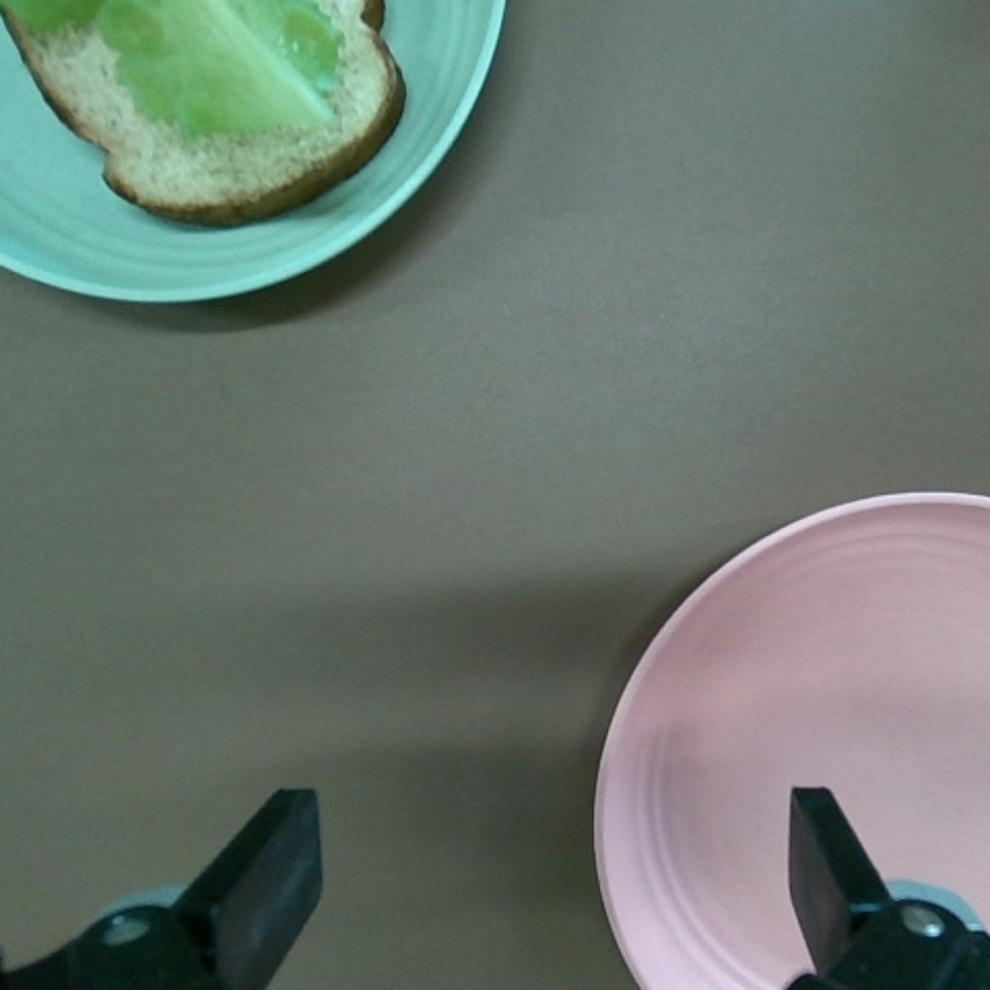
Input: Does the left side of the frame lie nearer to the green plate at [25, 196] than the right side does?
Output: Yes
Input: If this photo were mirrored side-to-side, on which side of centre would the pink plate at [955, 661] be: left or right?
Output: Left
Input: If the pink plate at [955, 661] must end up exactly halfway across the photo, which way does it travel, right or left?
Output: Left
